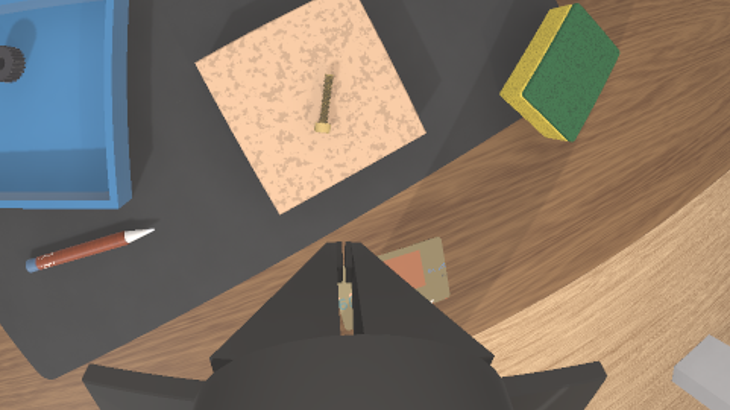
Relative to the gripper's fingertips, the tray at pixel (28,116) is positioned 21.5cm to the left, 1.5cm up and 11.8cm forward.
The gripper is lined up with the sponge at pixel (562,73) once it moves 15.7cm to the right and 3.2cm up.
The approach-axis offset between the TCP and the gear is 11.2cm.
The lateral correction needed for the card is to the right.
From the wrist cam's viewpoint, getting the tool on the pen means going down.
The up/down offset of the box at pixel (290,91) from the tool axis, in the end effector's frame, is 2.1cm up.
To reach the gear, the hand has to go left.
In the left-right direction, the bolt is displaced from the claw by 0.7cm to the left.
